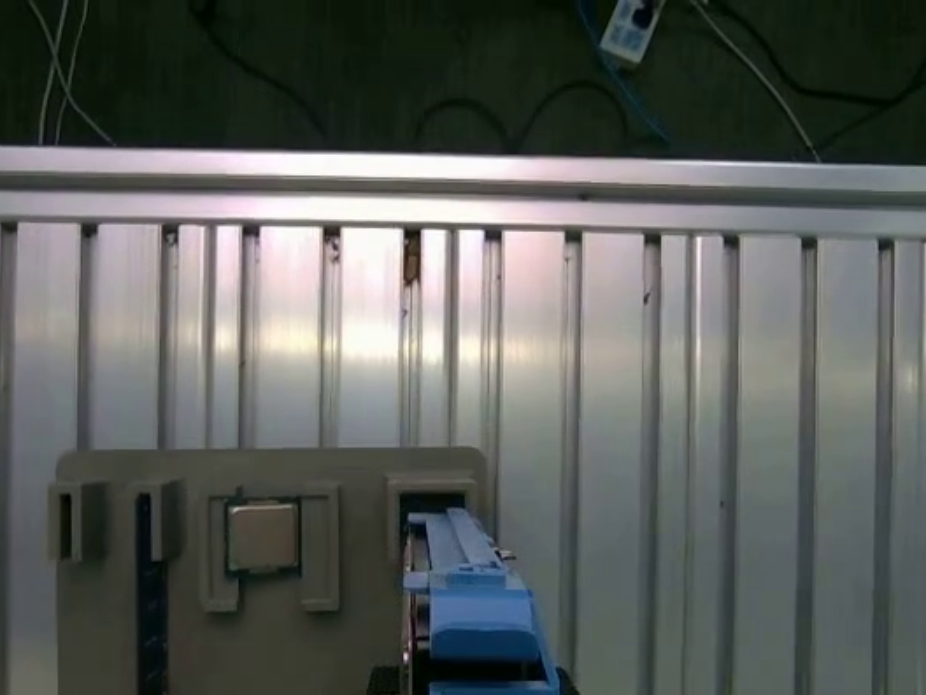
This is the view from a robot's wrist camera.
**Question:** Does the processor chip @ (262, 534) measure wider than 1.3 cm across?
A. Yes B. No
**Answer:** A

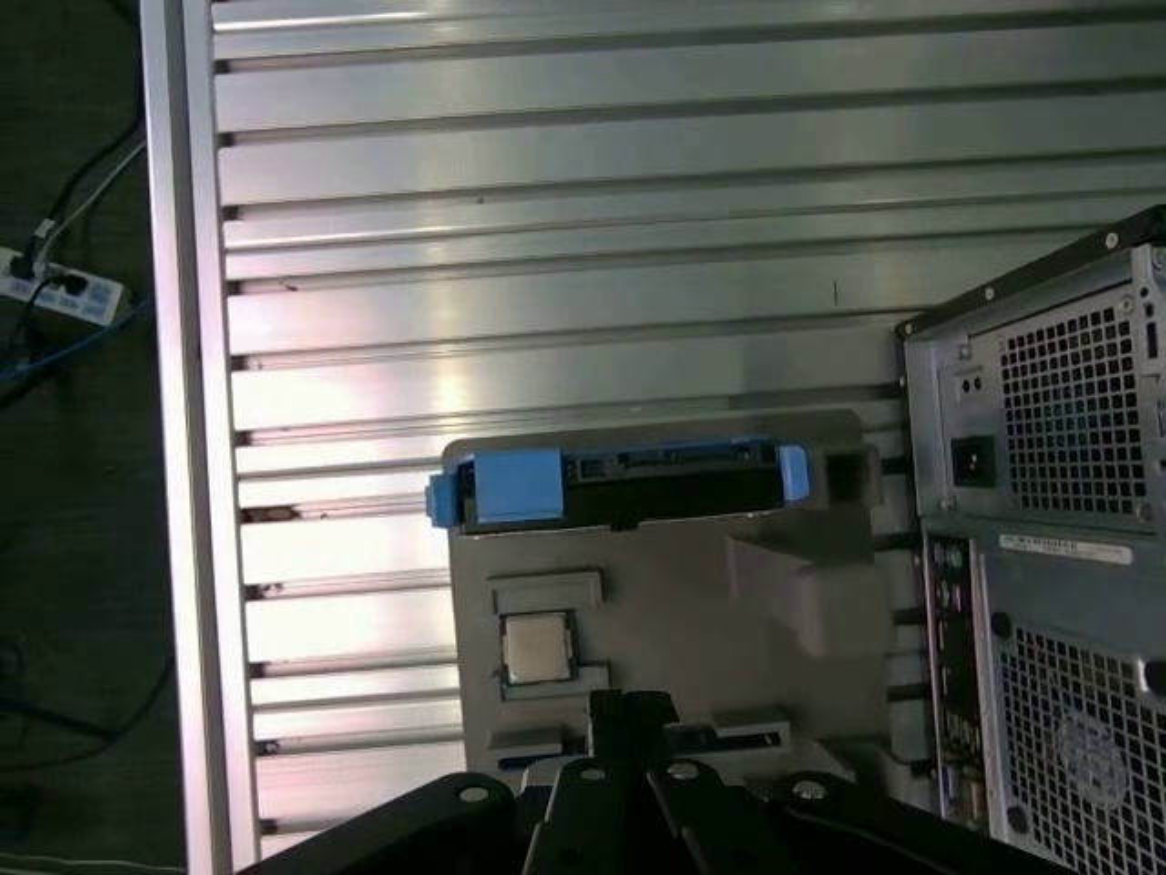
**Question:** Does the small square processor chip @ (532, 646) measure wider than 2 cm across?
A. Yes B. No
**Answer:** A

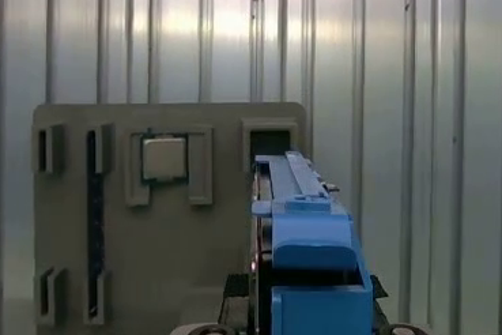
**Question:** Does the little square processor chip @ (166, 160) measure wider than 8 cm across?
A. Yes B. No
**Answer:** B

